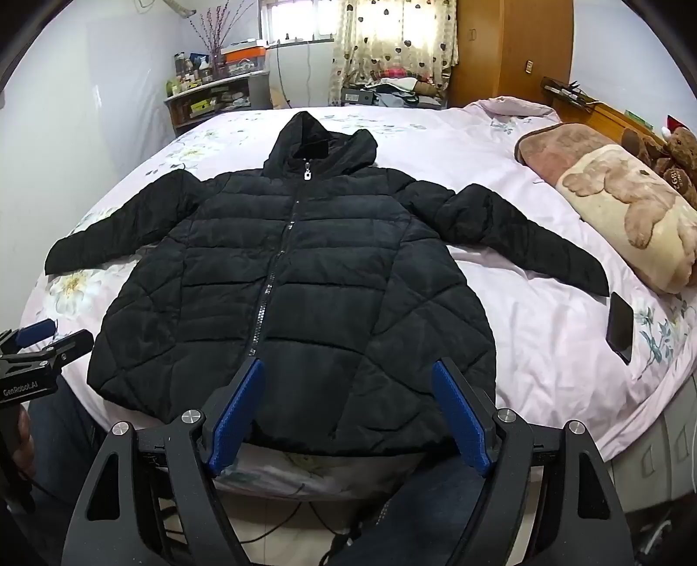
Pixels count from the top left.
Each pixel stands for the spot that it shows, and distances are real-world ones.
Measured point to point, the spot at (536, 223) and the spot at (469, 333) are 404 mm apart.
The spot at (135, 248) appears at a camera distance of 396 mm.
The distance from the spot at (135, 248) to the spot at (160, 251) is 116 mm.
